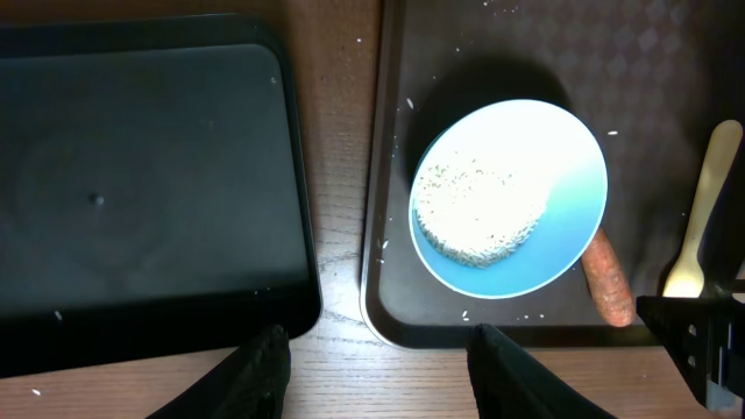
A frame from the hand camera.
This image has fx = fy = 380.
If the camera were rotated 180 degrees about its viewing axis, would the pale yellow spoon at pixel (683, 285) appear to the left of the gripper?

Yes

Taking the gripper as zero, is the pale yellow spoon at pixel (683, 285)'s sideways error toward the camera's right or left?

Right

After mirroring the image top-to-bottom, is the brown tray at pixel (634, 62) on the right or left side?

Right

